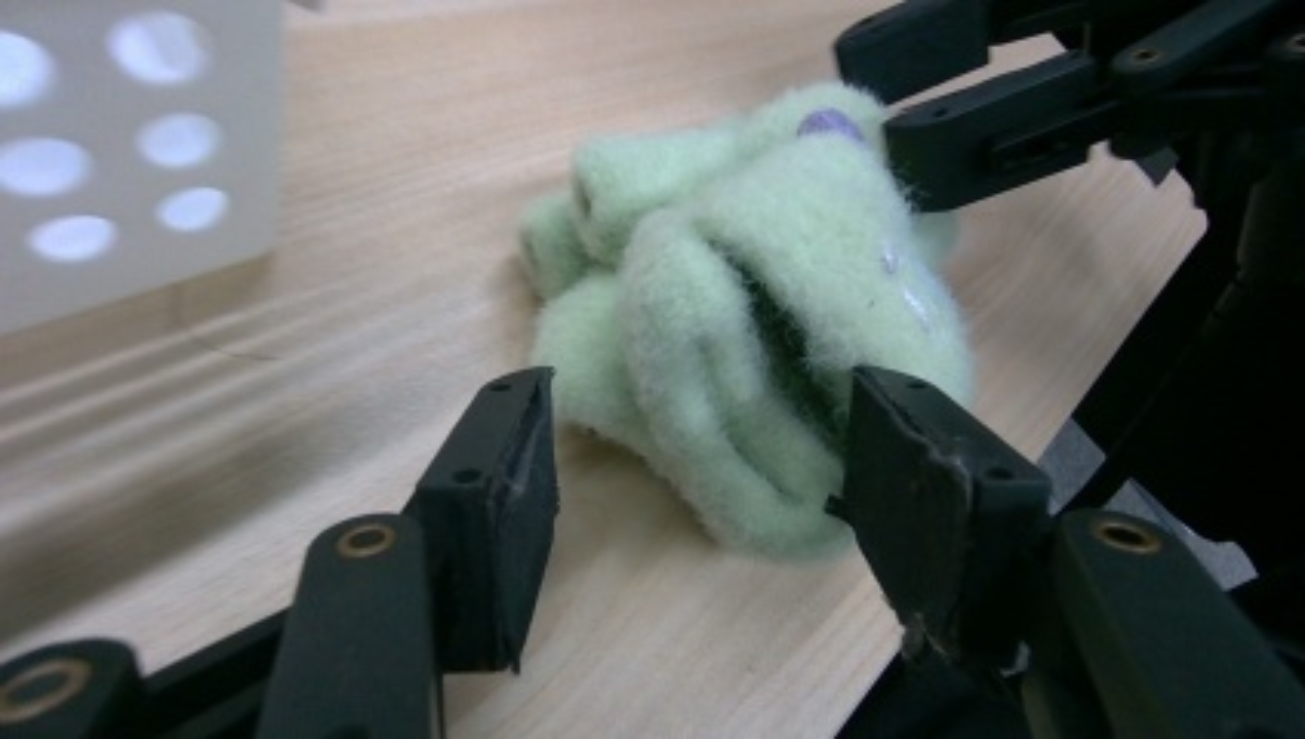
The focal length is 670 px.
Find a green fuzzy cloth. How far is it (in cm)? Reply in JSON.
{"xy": [730, 254], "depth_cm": 11.0}
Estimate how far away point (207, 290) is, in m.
0.117
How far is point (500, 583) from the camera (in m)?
0.071
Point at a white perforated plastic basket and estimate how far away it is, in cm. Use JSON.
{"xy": [136, 78], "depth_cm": 7.6}
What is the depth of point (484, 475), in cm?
7.0
